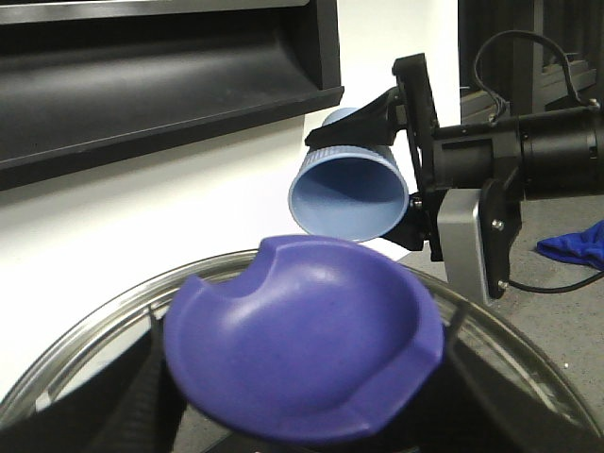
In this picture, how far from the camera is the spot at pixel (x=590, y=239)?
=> 0.754 m.
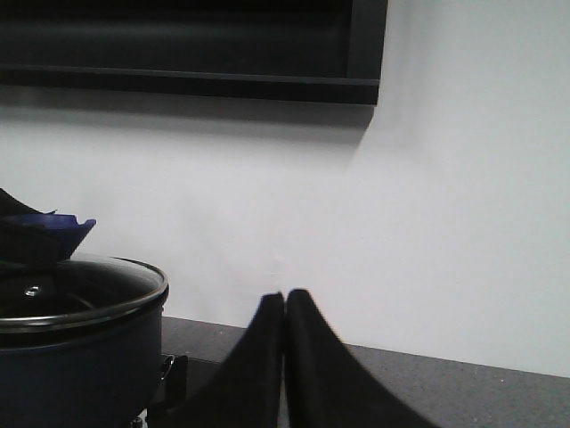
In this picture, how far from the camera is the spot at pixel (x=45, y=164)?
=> 0.637 m.
